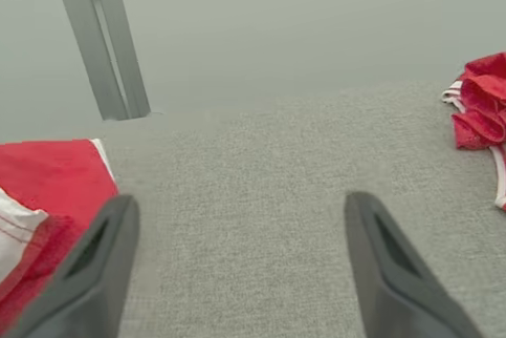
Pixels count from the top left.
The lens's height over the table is 19.2 centimetres.
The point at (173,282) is 0.0 centimetres above the table.
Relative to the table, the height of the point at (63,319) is 13.2 centimetres.
